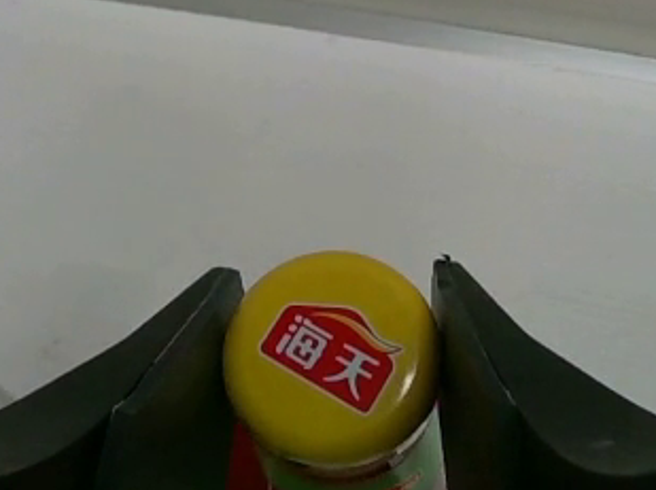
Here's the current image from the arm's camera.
> Camera-to-spot at x=340, y=302 range?
0.119 meters
> Is the sauce bottle at x=355, y=478 more than 0.09 meters from where the picture was taken?
yes
> Along the viewing direction, how far away is the spot at x=370, y=39?
0.477 meters
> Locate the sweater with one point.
I can't tell, because I don't see any sweater.
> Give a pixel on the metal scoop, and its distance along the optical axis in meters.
The camera can't see the metal scoop from here.
